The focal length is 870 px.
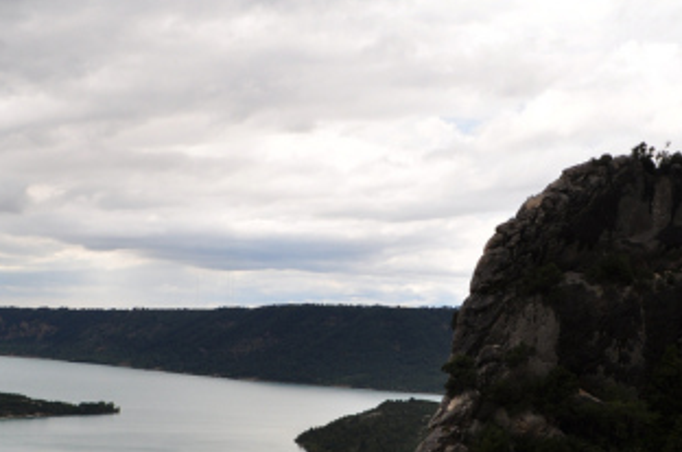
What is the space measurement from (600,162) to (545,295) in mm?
9708

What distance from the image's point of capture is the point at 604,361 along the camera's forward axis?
46969 millimetres

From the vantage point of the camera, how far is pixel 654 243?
50889mm

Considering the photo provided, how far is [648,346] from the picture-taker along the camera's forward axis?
156ft

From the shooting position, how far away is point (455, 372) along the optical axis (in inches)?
1796

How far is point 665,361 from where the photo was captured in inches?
1830

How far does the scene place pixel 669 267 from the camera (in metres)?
50.0

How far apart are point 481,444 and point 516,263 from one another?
38.1 ft

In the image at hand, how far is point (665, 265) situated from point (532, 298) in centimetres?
944

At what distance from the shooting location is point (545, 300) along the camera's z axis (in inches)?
1856

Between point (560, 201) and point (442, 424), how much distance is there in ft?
49.5

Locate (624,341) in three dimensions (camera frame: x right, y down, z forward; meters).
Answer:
(16.04, 6.56, 47.14)

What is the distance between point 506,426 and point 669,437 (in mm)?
8689

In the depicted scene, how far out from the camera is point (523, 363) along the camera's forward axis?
45.7 metres

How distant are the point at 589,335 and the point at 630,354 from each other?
107 inches

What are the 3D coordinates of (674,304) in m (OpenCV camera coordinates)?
(19.35, 4.56, 48.10)

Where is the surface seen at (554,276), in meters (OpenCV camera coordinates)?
(11.90, 2.82, 47.05)

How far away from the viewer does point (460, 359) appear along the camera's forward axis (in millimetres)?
46196
